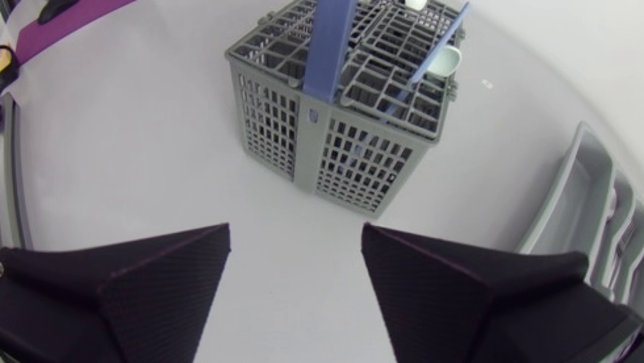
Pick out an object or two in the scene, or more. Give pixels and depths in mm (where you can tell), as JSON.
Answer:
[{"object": "basket", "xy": [338, 109], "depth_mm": 179}, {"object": "organizer", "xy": [596, 216]}]

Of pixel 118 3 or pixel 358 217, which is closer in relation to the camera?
pixel 358 217

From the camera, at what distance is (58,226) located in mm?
210

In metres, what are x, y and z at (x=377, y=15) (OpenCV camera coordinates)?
(0.052, -0.146, 0.234)

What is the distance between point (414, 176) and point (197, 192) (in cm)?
21.1

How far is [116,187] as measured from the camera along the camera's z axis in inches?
9.60

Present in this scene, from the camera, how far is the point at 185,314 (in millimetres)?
76

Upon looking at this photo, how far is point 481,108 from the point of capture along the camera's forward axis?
366mm

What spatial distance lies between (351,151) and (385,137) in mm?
31

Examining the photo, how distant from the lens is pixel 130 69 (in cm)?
33.0

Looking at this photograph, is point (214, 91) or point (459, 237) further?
point (214, 91)

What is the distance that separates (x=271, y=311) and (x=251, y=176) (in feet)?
0.403

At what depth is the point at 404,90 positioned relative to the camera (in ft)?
0.600

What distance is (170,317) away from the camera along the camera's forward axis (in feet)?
0.219

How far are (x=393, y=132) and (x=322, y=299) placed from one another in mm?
139

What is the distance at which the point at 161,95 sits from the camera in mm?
309

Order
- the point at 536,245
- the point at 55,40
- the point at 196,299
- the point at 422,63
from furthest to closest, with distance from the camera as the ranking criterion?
the point at 55,40, the point at 536,245, the point at 422,63, the point at 196,299

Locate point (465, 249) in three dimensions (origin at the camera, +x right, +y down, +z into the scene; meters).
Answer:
(0.038, 0.019, 0.072)
